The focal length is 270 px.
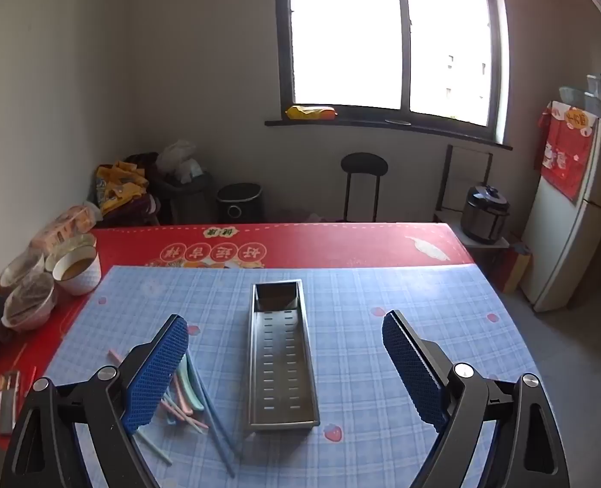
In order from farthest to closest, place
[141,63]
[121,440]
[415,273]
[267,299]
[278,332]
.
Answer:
[141,63] > [415,273] > [267,299] > [278,332] > [121,440]

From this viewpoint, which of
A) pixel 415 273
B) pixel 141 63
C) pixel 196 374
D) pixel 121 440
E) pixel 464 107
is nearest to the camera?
pixel 121 440

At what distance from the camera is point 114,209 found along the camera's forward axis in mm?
842

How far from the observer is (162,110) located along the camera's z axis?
1.174 m

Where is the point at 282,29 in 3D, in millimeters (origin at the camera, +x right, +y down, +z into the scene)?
(-69, -1089, 1021)

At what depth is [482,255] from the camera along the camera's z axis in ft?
4.349

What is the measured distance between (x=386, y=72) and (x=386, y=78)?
3.7 cm

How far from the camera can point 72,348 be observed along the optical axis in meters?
0.364

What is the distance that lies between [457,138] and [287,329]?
1456 mm

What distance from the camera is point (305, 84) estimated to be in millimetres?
1267

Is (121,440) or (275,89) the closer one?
(121,440)

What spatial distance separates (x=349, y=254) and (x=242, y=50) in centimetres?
114.1

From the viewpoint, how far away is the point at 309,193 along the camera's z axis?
1.452m

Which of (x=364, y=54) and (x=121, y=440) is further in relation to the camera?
(x=364, y=54)

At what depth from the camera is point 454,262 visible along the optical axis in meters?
0.605

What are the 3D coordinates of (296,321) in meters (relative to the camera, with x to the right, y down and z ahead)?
(-0.007, 0.141, 0.469)

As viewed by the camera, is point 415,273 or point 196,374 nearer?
point 196,374

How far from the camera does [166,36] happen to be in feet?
3.109

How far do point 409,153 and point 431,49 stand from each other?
698 mm

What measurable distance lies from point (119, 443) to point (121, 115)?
5.106 ft

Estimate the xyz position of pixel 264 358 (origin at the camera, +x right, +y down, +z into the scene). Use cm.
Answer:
(-5.7, 18.7, 40.2)

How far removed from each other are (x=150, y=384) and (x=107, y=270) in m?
0.691

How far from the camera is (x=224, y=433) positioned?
290 mm
